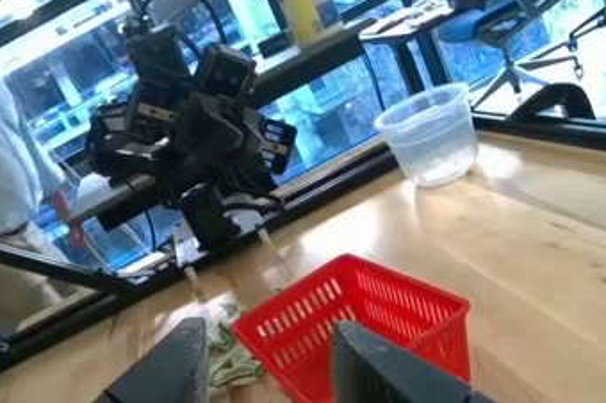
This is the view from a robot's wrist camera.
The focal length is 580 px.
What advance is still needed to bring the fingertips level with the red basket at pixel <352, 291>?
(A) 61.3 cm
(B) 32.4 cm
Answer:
B
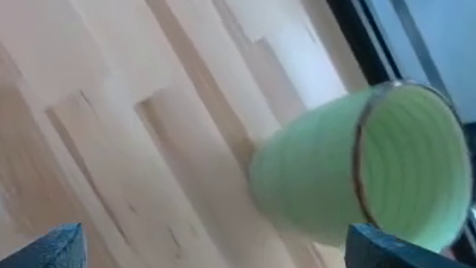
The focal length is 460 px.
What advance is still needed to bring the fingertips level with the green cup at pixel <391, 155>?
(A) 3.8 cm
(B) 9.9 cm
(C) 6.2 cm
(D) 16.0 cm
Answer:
D
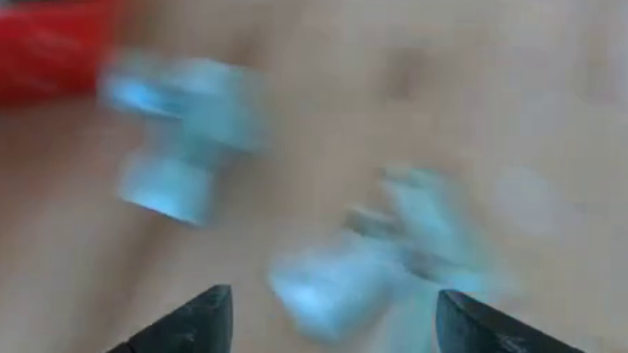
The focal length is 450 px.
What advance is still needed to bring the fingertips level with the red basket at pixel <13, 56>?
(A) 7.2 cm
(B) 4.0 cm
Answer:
A
